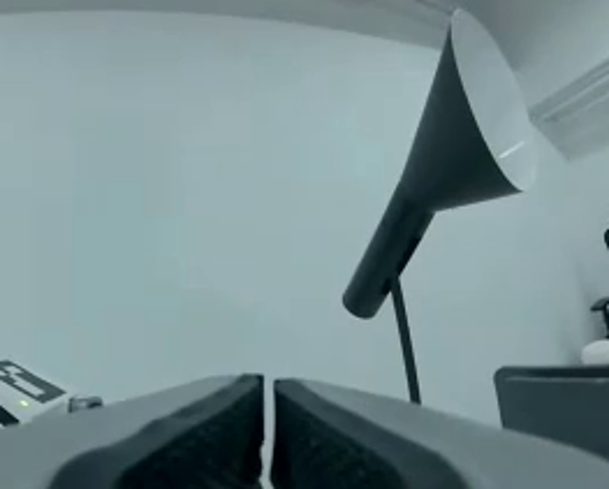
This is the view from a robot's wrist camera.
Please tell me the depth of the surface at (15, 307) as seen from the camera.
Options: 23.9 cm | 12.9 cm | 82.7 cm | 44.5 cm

82.7 cm

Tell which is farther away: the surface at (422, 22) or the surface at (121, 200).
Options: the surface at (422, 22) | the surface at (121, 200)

the surface at (422, 22)

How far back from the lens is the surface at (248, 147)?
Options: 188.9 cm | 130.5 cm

130.5 cm

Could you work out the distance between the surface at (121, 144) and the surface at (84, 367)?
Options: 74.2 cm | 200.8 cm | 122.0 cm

74.2 cm

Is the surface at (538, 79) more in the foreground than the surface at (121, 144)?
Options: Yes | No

No

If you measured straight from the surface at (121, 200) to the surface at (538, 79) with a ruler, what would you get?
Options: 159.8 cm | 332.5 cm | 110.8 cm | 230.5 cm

332.5 cm

